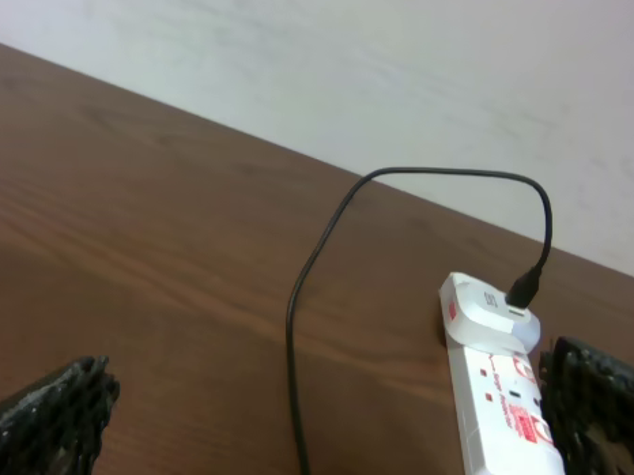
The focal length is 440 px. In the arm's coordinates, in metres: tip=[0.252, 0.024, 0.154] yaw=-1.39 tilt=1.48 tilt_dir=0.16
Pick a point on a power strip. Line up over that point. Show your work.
Power strip: pixel (490, 330)
Going straight down, the gripper lands: below the image
Error right in the image ≈ 0.171 m
Error up in the image ≈ 0.185 m
Image right, in the arm's axes = (cos(yaw), sin(yaw)) = (cos(-1.39), sin(-1.39)) = (0.180, -0.984)
Image up, in the arm's axes = (-sin(yaw), cos(yaw)) = (0.984, 0.180)
Move = error right × image right + error up × image up = 0.171 × (0.180, -0.984) + 0.185 × (0.984, 0.180) = (0.213, -0.135) m
Target = tip + move = (0.252, 0.024) + (0.213, -0.135) = (0.465, -0.111) m
Length of the move = √(0.213² + (-0.135)²) = 0.252 m
Lined up already (within 0.02 m)? 0.252 ≥ 0.02, so no
